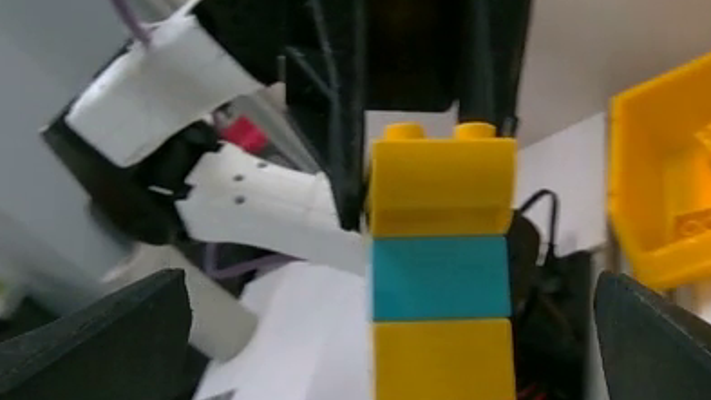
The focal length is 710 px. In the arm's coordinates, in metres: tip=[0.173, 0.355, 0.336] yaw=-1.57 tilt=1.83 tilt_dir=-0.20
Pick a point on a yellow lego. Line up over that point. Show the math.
Yellow lego: pixel (427, 362)
Going straight down, the gripper lands at: (447, 345)
Error right in the image ~ -0.006 m
Error up in the image ~ -0.001 m
Image right, in the arm's axes = (cos(yaw), sin(yaw)) = (cos(-1.57), sin(-1.57)) = (0.001, -1.000)
Image up, in the arm's axes = (-sin(yaw), cos(yaw)) = (1.000, 0.001)
Move = error right * image right + error up * image up = -0.006 * (0.001, -1.000) + (-0.001) * (1.000, 0.001) = (-0.001, 0.006) m
Goal = tip + move = (0.173, 0.355) + (-0.001, 0.006) = (0.172, 0.361) m
Length of the move = sqrt((-0.001)**2 + 0.006**2) = 0.006 m
Lined up before the move (within 0.02 m)? 0.006 < 0.02, so yes
